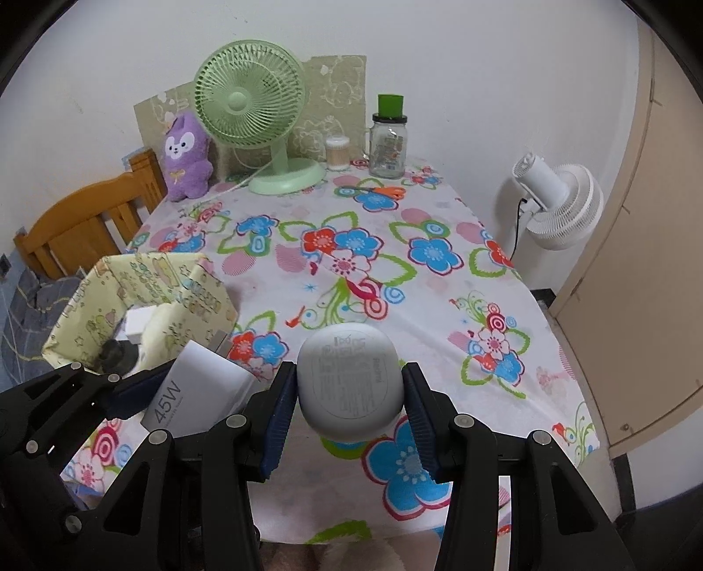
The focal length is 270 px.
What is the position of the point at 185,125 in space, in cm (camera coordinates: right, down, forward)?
(-38.6, -41.1, 44.9)

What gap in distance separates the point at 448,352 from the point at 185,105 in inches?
29.59

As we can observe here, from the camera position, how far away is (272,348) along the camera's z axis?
0.274 meters

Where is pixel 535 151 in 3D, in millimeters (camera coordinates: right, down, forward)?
(584, -468, 603)

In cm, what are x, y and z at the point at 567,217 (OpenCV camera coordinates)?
(55.6, -21.2, 50.0)

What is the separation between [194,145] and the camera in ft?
1.519

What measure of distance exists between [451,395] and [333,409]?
17.8 cm

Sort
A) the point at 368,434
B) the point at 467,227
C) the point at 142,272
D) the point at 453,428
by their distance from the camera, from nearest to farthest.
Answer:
1. the point at 453,428
2. the point at 368,434
3. the point at 142,272
4. the point at 467,227

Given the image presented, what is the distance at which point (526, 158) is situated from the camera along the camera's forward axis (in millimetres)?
532

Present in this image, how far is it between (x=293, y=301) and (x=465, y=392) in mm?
215

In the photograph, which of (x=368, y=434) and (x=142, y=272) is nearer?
(x=368, y=434)

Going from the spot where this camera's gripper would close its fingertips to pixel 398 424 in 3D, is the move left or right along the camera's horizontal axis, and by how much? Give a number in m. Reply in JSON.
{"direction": "right", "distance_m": 0.042}

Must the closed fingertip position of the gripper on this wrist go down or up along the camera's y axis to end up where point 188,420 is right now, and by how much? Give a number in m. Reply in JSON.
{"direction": "down", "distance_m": 0.019}

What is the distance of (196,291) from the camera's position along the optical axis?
213 mm

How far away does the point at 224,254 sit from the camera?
379mm

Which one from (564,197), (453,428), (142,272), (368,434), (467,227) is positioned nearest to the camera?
(453,428)

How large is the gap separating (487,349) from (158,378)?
0.293m

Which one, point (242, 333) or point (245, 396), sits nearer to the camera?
point (245, 396)

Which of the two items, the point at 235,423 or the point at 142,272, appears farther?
the point at 142,272

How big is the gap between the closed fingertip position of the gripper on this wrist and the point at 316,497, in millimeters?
135

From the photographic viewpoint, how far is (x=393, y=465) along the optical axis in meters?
0.195

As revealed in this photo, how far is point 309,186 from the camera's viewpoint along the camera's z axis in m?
0.519

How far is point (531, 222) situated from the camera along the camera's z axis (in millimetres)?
625

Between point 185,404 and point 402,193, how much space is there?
0.497 meters

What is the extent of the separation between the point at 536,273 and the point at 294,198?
44.27 inches

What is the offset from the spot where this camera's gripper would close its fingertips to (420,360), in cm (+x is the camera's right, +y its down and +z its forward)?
(7.0, 2.3, 13.1)

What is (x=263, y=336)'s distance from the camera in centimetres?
28.3
